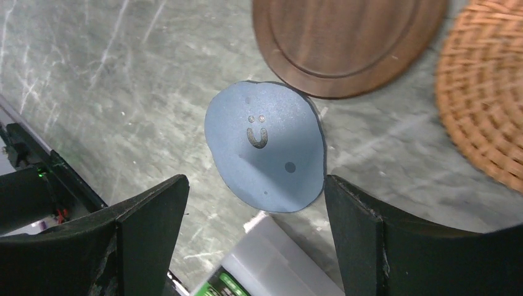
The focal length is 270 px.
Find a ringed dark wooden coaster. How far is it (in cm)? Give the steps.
Position in the image: (345, 36)
Edge pixels: (259, 49), (424, 49)
Size in the image = 424 - 259 = 165 px
True size ~ 7.9 cm
Distance = focal length * true size / size in the image = 270 * 7.9 / 165 = 12.9 cm
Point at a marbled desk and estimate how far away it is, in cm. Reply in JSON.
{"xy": [92, 80], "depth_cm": 24.3}
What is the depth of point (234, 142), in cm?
17.6
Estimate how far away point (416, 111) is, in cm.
12.3
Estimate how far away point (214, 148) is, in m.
0.19
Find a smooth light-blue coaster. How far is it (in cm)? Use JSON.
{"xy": [265, 148], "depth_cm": 16.4}
